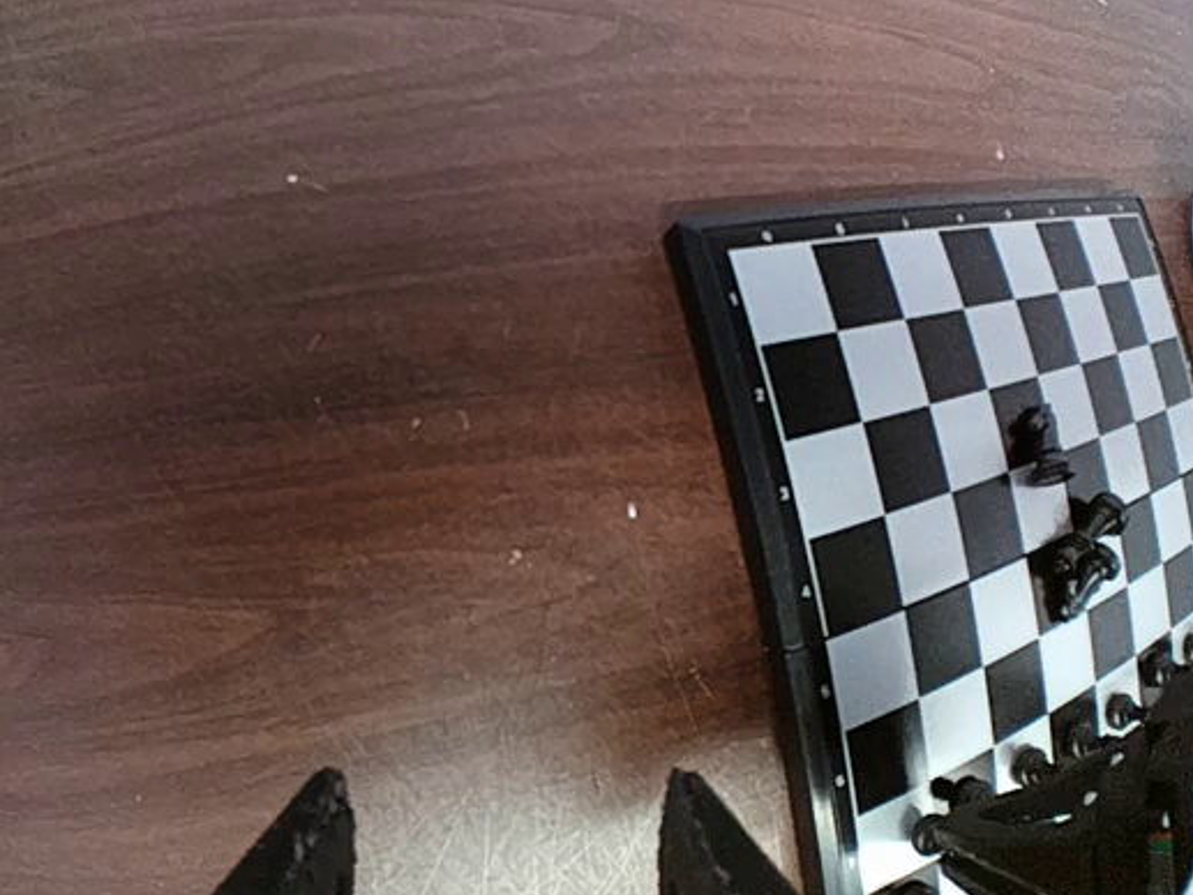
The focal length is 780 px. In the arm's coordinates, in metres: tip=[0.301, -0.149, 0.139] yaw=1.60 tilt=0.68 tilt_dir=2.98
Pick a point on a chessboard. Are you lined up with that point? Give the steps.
Chessboard: at (878, 344)
Spot straight below the gripper: (440, 692)
Error right in the image: about 0.144 m
Error up in the image: about 0.110 m
Image right, in the arm's axes = (cos(yaw), sin(yaw)) = (cos(1.60), sin(1.60)) = (-0.029, 1.000)
Image up, in the arm's axes = (-sin(yaw), cos(yaw)) = (-1.000, -0.029)
Move = error right * image right + error up * image up = 0.144 * (-0.029, 1.000) + 0.110 * (-1.000, -0.029) = (-0.114, 0.141) m
Goal = tip + move = (0.301, -0.149) + (-0.114, 0.141) = (0.187, -0.008) m
Length of the move = sqrt((-0.114)^2 + 0.141^2) = 0.181 m
Lined up (within 0.02 m)? 0.181 >= 0.02, so no
